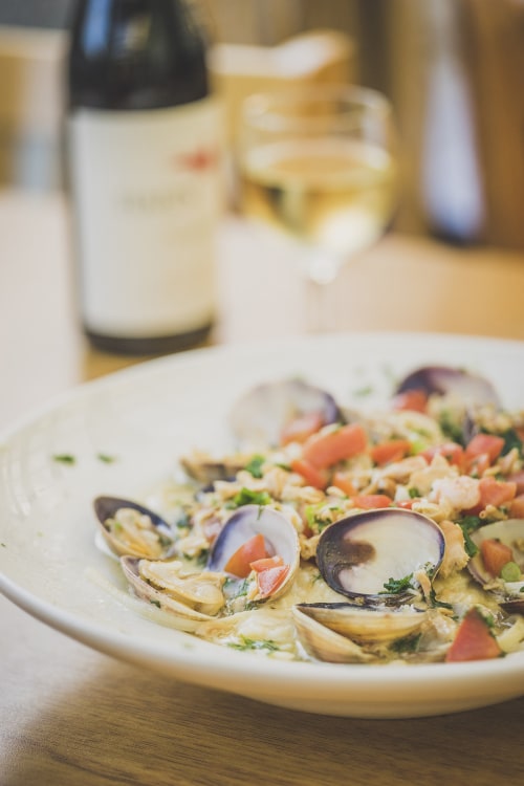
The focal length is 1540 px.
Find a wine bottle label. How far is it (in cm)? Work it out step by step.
Location: (147, 217)
Edges: (145, 336), (149, 110)
Apparent size = sqrt((149 - 145)^2 + (336 - 110)^2) = 226 px
Actual size: about 10.8 cm
Distance from the camera = focal length * actual size / apparent size = 1540 * 10.8 / 226 = 73.6 cm
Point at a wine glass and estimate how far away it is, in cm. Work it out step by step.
Location: (320, 177)
Edges: (311, 87), (334, 326)
Apparent size = sqrt((334 - 311)^2 + (326 - 87)^2) = 240 px
Actual size: about 11.8 cm
Distance from the camera = focal length * actual size / apparent size = 1540 * 11.8 / 240 = 75.7 cm
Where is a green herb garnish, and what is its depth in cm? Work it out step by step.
Location: (254, 645)
Edges: (230, 643), (277, 646)
Apparent size = sqrt((277 - 230)^2 + (646 - 643)^2) = 47 px
Actual size: about 1.5 cm
Distance from the camera = focal length * actual size / apparent size = 1540 * 1.5 / 47 = 49.1 cm
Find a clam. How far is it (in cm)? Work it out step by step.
Location: (379, 554)
Edges: (318, 565), (444, 544)
Apparent size = sqrt((444 - 318)^2 + (565 - 544)^2) = 128 px
Actual size: about 4.3 cm
Distance from the camera = focal length * actual size / apparent size = 1540 * 4.3 / 128 = 51.7 cm
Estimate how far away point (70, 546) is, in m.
0.542
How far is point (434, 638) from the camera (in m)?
0.482
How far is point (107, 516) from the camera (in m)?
0.554
